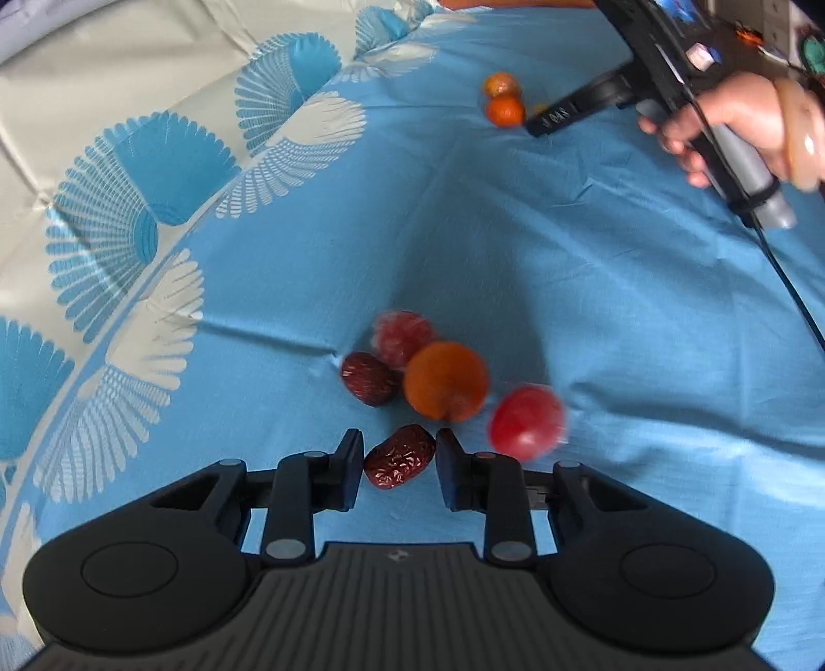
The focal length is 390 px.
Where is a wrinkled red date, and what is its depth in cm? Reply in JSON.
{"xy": [398, 456], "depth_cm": 13.7}
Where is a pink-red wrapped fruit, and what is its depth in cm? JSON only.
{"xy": [401, 337], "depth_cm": 17.3}
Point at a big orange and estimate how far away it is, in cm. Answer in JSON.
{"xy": [445, 382], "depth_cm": 14.6}
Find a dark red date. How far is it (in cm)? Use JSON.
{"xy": [366, 379], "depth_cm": 17.4}
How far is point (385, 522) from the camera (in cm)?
14.4
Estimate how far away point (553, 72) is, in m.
0.348
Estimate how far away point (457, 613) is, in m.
0.046
